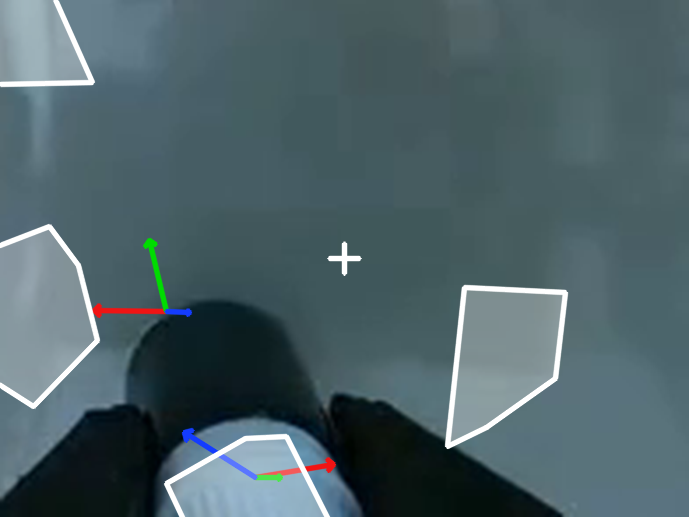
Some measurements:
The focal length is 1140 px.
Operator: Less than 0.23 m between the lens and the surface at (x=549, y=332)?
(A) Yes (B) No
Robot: A
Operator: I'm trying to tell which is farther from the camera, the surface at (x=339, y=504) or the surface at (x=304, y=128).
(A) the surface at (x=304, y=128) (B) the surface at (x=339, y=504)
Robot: A
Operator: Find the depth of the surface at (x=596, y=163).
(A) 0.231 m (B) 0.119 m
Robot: B
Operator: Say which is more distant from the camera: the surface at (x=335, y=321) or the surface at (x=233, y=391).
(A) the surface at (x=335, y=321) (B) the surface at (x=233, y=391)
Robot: A
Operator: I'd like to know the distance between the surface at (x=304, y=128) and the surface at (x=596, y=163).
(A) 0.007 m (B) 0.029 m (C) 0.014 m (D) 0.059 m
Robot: B
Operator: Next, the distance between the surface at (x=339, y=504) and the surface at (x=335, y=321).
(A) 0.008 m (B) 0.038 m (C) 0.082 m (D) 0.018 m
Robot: B
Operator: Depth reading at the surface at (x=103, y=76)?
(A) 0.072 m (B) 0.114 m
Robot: B
